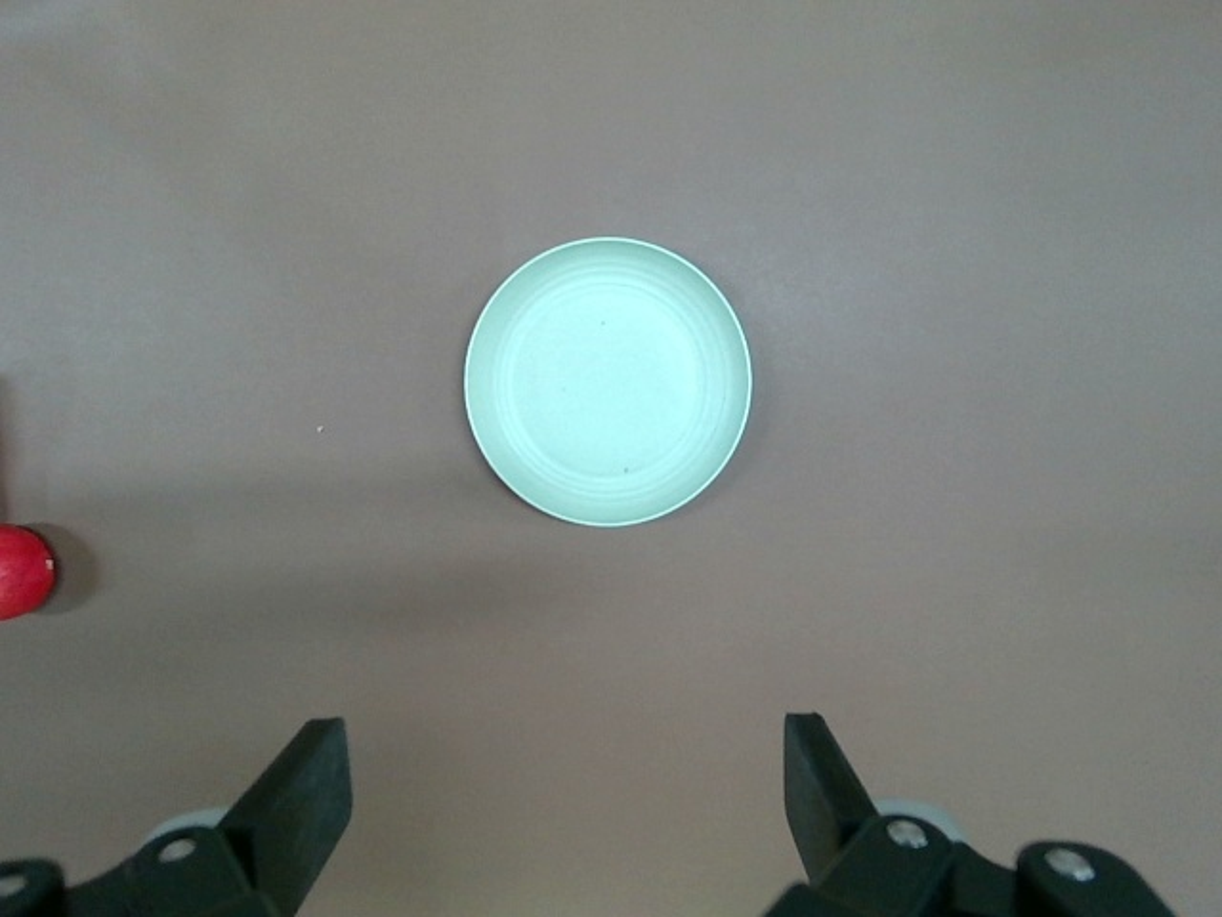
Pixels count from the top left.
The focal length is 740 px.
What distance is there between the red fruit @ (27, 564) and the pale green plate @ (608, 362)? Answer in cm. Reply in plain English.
The distance separating the red fruit @ (27, 564) and the pale green plate @ (608, 362) is roughly 47.9 centimeters.
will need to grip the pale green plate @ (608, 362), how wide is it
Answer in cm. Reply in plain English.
The breadth of the pale green plate @ (608, 362) is about 22.8 centimeters.
